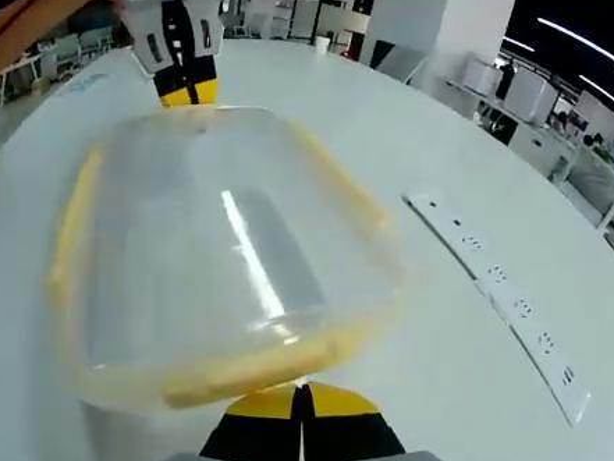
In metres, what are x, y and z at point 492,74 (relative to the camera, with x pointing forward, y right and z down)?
(1.891, 1.569, -1.372)

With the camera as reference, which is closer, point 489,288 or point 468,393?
point 468,393

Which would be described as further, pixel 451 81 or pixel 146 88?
pixel 451 81

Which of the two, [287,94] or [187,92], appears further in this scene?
[287,94]

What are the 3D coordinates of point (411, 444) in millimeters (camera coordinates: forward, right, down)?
(125, 60, 118)

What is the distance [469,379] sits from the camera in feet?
0.527

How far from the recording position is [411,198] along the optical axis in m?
0.312

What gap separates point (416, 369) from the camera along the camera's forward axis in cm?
16.3

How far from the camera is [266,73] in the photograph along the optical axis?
2.254 ft

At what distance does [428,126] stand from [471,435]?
595 mm

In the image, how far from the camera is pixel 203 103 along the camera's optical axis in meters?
0.222

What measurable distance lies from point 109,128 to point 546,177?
7.533ft

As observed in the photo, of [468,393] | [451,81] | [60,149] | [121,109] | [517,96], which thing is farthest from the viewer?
[451,81]

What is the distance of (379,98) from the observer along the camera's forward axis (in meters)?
0.672

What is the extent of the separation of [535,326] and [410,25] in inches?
122.12

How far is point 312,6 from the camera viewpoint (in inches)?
192.40

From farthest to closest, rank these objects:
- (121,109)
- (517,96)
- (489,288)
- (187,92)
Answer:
1. (517,96)
2. (121,109)
3. (489,288)
4. (187,92)

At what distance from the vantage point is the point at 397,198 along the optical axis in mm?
311

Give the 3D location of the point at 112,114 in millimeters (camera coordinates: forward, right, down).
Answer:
(391, -324, -204)

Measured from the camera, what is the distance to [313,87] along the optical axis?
63.5cm

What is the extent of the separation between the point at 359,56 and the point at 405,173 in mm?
3392

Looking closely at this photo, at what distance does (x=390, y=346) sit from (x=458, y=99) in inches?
127.30

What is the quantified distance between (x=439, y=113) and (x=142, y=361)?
85.0cm
